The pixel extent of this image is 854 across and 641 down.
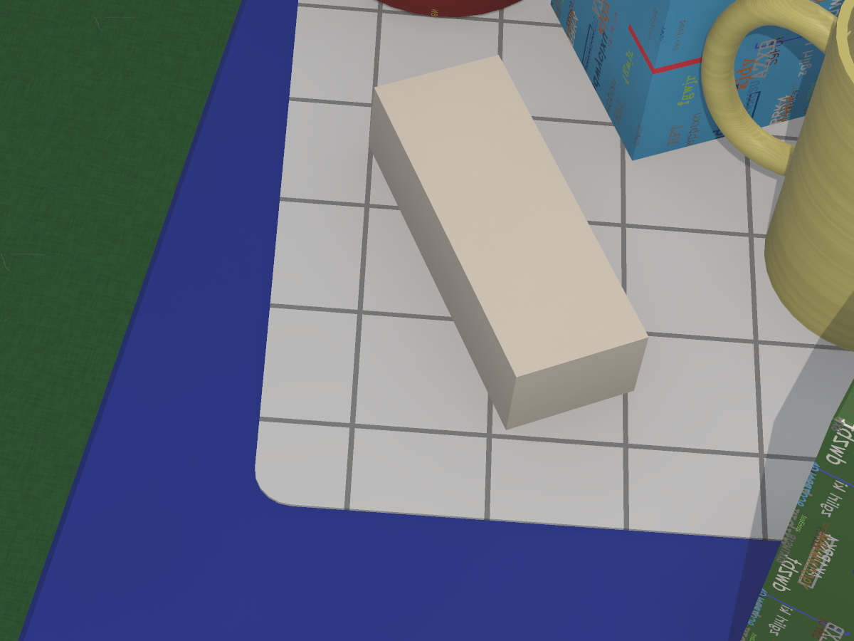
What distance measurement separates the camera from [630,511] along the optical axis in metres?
0.677

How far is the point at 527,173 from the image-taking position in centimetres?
70.6

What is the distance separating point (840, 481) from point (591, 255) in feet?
0.548

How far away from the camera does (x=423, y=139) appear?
710mm

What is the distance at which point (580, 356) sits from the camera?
2.200 ft

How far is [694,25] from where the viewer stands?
0.699 meters

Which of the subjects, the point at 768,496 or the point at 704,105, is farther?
the point at 704,105

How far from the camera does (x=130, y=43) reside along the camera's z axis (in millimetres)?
1754

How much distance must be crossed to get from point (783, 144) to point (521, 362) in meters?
0.117

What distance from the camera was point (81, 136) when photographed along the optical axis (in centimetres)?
170.2

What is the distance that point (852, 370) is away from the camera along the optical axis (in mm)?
710

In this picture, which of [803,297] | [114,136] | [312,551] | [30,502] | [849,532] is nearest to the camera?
[849,532]

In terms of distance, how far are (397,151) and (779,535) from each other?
16.2 centimetres

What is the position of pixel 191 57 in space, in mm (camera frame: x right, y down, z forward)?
(-174, -195, 1751)

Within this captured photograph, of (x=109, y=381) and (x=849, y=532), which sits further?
(x=109, y=381)

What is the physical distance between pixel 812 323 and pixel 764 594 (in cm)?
14.2

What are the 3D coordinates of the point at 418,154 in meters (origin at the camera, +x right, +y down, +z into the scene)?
(-0.003, -0.050, 0.707)
